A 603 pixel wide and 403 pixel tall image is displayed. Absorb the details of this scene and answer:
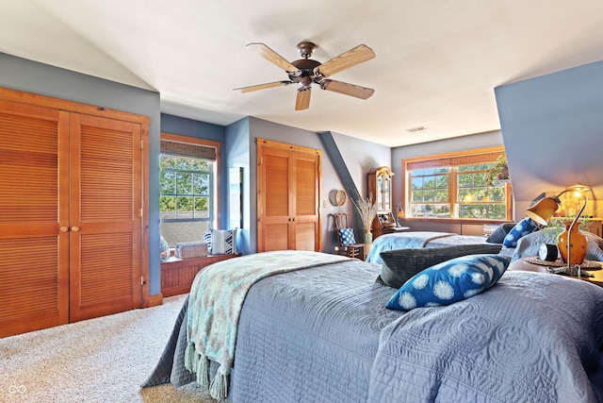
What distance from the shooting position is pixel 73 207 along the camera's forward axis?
2914 millimetres

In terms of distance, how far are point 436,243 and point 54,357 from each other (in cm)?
391

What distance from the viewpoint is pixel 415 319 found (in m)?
1.00

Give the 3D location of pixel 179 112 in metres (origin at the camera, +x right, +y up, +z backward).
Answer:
(-1.79, 1.30, -4.33)

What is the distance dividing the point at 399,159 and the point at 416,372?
20.5 ft

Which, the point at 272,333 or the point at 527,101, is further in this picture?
the point at 527,101

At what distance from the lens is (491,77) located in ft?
10.0

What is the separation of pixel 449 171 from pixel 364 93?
13.0ft

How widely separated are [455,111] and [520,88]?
0.97m

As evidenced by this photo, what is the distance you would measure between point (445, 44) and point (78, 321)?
4226 mm

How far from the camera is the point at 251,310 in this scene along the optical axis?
4.79 ft

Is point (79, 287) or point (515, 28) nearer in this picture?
point (515, 28)

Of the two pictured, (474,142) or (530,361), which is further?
(474,142)

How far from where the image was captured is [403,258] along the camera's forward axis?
4.47ft

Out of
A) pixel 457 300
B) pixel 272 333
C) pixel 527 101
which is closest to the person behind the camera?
pixel 457 300

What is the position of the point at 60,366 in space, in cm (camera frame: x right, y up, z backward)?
(-174, -119, -213)

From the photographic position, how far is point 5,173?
2.60m

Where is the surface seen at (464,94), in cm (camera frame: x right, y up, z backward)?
(194, 127, -353)

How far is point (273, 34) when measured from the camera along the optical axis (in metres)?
2.35

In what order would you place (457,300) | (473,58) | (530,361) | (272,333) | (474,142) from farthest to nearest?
1. (474,142)
2. (473,58)
3. (272,333)
4. (457,300)
5. (530,361)

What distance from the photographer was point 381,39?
2.40m

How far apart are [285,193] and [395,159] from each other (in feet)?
10.2

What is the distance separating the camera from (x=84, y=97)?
3.00 meters
